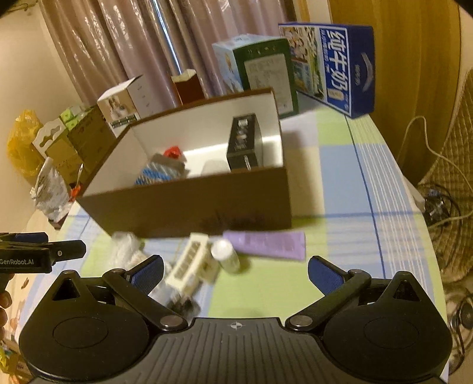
**Question:** Which would more easily pass through a narrow gap, the brown box seen at column 242, row 199 or the small white bottle seen at column 222, row 251?
**Answer:** The small white bottle

**Question:** True or false: the small white bottle seen at column 222, row 251 is not larger than the brown box seen at column 242, row 199 in real life?
**Answer:** True

